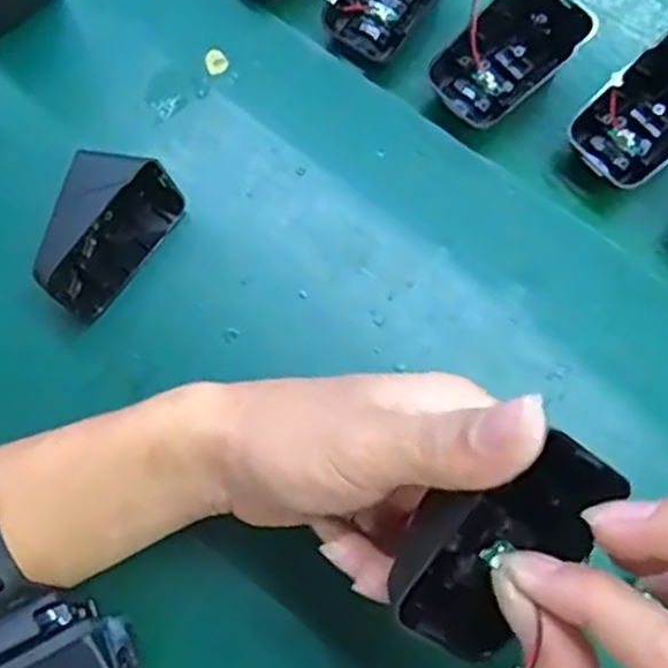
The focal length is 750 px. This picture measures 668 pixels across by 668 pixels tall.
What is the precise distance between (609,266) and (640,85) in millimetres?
87

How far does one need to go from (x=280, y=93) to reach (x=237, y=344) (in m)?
0.125

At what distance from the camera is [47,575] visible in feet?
0.852

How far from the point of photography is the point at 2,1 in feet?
1.129

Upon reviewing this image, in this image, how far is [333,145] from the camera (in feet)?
1.154

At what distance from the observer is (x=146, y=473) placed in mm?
252

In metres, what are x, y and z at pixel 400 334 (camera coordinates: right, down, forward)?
(0.029, 0.000, 0.330)

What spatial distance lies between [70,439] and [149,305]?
90 millimetres

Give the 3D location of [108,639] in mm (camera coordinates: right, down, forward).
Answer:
(-79, 108, 262)

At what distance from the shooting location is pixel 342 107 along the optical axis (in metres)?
0.358

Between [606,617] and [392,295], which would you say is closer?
[606,617]

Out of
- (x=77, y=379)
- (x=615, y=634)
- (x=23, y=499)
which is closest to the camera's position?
(x=615, y=634)

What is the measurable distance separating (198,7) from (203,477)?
0.793 ft

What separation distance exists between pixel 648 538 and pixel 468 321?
0.519 feet

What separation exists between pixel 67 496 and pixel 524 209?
0.758ft

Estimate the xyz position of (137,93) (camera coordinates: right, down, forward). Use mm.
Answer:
(-94, -115, 353)

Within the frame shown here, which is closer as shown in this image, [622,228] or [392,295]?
[392,295]

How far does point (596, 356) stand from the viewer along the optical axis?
328 millimetres

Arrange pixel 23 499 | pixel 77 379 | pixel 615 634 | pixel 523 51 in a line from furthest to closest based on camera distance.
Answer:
pixel 523 51 → pixel 77 379 → pixel 23 499 → pixel 615 634

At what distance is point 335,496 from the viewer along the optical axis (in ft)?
0.741

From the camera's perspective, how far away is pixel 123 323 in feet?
1.071

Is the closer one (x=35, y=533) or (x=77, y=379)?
(x=35, y=533)

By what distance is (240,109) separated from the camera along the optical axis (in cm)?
35.4
